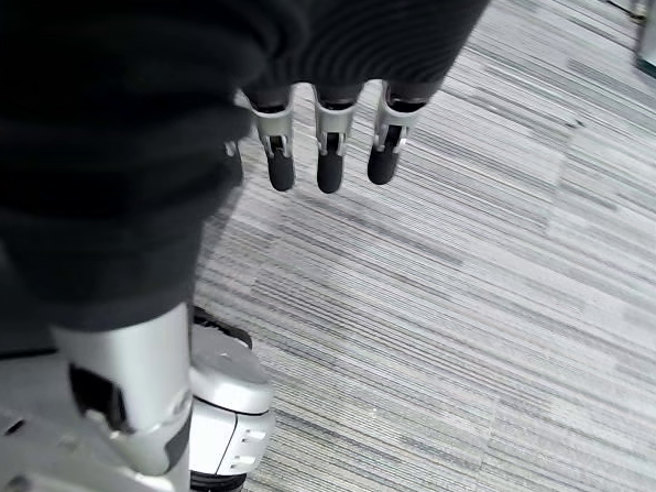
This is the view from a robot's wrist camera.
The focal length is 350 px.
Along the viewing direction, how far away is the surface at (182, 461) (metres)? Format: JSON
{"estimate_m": 0.126}

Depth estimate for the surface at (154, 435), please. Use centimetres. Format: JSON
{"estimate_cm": 7.3}

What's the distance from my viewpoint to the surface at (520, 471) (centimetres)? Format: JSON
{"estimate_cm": 55.5}

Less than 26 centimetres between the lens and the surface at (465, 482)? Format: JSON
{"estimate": false}

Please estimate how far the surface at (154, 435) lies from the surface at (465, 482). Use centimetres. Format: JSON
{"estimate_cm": 62.0}

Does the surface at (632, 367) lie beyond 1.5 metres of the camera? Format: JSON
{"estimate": false}

